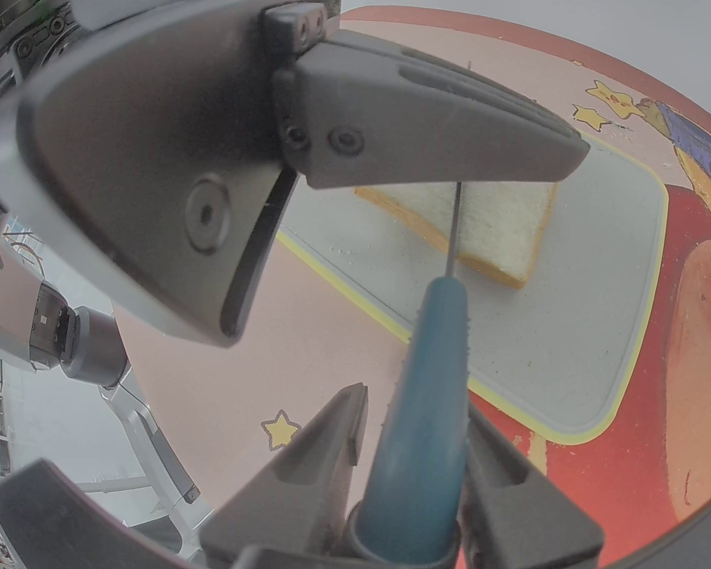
Q: The spot at pixel (526, 336) — depth? [cm] Roughly is fine. Write numbers in words.
A: ten centimetres
Q: Taking depth into account, what's the distance between the spot at pixel (612, 430) and the spot at pixel (526, 336)? [cm] Roughly is fine. Write numbers in words.
A: six centimetres
Q: Could you estimate how far the spot at pixel (396, 341) is from the camera? [cm] Roughly is fine. Write numbers in words.
A: twelve centimetres
Q: Taking the spot at pixel (612, 430) as the closer one, how much farther is the spot at pixel (534, 39)? [cm] Roughly is fine. Write numbers in words.
A: twelve centimetres
Q: Please report the distance between the lens and the spot at pixel (367, 360). [cm] Roughly is fine. Write numbers in words.
A: twelve centimetres
Q: At what distance from the camera does the spot at pixel (369, 118) appear? [cm] Roughly is fine. Write numbers in words.
A: four centimetres
Q: Between the spot at pixel (622, 294) and the spot at pixel (369, 118), how far is it? [cm] Roughly is fine. Write numbers in words.
A: fifteen centimetres
